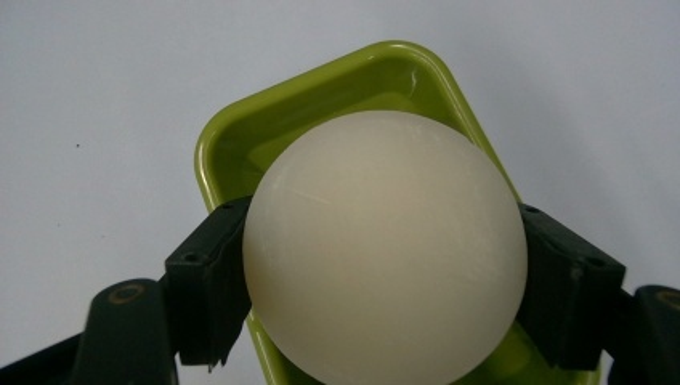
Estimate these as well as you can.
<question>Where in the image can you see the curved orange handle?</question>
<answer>can't see any curved orange handle</answer>
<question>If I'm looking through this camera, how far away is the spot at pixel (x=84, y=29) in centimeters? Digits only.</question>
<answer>17.6</answer>
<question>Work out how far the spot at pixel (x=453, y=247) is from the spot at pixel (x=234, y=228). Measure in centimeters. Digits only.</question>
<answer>4.7</answer>
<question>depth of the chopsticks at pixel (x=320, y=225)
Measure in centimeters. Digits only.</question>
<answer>not visible</answer>
